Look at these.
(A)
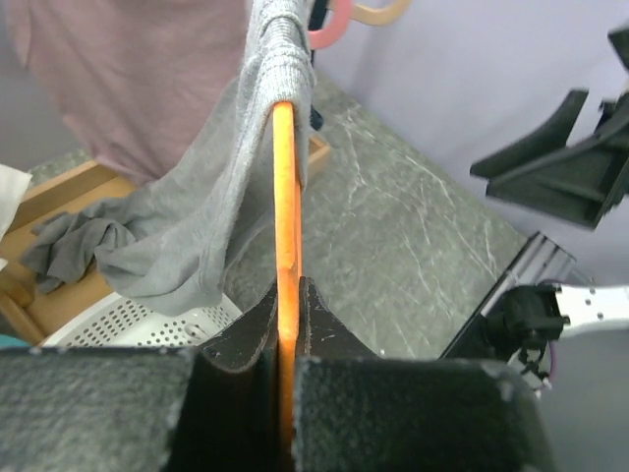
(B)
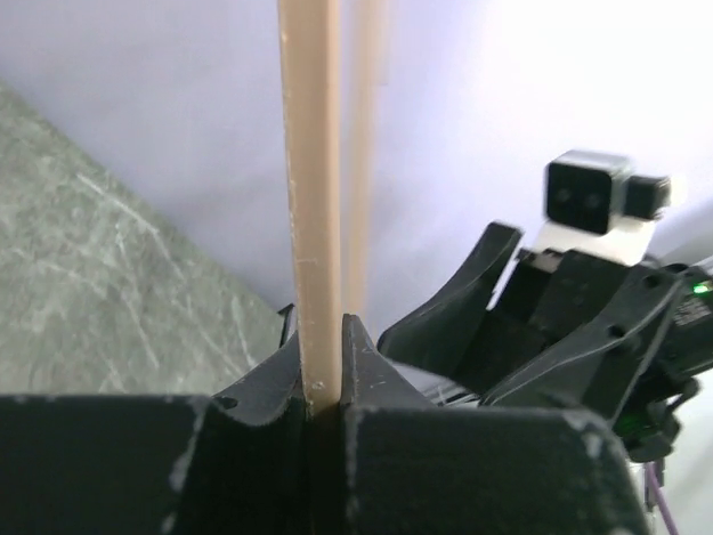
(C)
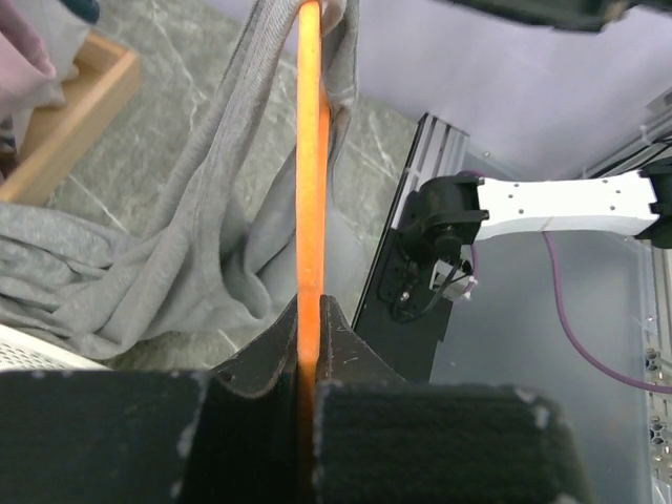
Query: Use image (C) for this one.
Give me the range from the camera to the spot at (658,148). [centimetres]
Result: It's roughly 62.1cm from the lens.
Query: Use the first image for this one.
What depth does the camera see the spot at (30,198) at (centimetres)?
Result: Maybe 57.4cm.
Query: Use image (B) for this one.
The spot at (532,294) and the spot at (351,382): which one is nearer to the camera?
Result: The spot at (351,382) is nearer.
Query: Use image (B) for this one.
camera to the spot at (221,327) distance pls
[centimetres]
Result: It's 52.9cm away.
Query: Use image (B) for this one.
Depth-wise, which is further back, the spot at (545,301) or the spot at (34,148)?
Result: Farther: the spot at (34,148)
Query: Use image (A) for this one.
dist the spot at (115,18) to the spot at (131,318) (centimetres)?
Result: ~37.6cm
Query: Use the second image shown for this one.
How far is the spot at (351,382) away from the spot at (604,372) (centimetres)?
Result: That's roughly 17.8cm.
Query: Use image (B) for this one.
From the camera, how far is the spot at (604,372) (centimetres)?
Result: I'd say 21.4cm.
